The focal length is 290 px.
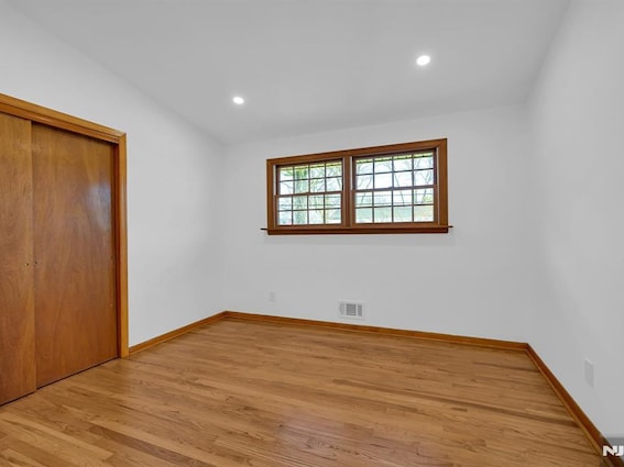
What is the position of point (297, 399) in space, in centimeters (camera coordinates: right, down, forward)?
(-10, 116, 206)

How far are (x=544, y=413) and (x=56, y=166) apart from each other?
3.96 metres

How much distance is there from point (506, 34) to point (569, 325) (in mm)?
2060

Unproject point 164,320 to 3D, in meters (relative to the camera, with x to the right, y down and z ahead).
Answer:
(-1.63, 0.97, 3.30)

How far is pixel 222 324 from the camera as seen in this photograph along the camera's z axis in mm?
3891

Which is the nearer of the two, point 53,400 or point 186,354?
point 53,400

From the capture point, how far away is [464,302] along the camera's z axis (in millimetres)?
3053

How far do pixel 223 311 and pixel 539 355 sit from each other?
12.0 feet

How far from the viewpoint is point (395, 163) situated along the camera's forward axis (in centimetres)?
341

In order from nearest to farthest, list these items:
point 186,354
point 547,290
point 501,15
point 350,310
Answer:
point 501,15 → point 547,290 → point 186,354 → point 350,310

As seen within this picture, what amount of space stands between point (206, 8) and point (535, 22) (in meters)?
2.26

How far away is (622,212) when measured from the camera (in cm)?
132

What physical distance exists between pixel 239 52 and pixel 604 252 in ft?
9.28

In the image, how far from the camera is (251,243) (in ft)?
13.4

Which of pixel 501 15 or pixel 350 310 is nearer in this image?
pixel 501 15

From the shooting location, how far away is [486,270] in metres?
2.98

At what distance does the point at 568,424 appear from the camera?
67.3 inches

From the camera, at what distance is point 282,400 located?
2045 millimetres

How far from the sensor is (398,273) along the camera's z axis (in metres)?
3.32

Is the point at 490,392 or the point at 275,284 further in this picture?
the point at 275,284

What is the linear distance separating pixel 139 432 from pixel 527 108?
3976 mm

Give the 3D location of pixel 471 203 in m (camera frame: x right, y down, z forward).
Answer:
(1.67, -0.31, 3.04)

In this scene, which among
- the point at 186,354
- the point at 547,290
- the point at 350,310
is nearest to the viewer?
the point at 547,290
